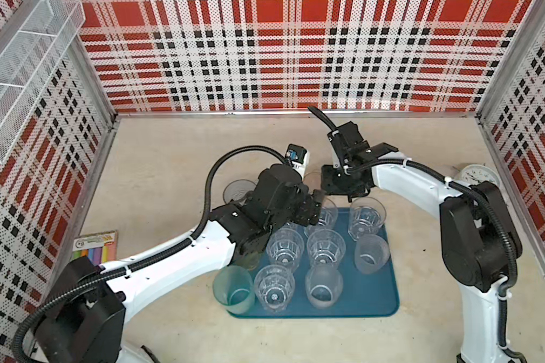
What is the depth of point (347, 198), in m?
0.85
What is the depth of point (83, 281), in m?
0.44
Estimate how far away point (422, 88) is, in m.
1.22
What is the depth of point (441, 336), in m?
0.82
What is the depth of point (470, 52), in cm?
110.6
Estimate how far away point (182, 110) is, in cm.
128.0
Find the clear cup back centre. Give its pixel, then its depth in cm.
(324, 250), 92.9 cm
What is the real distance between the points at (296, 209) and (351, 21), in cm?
57.0
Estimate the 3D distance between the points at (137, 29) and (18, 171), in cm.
45.4
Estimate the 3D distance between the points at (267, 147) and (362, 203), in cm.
32.7
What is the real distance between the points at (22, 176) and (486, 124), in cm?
128.8
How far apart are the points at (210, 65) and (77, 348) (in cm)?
86.0
